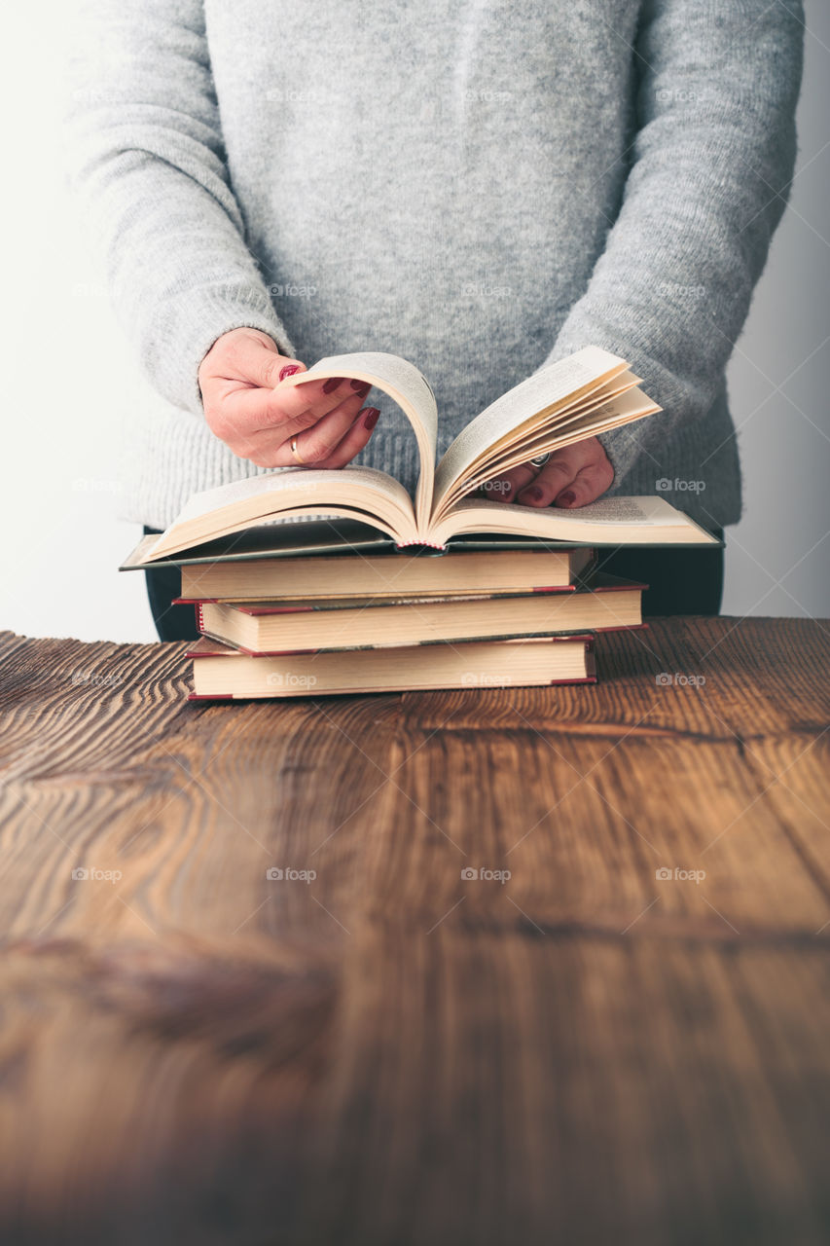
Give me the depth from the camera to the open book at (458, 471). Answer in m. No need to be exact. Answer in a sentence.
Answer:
The distance from the camera to the open book at (458, 471) is 0.68 meters.
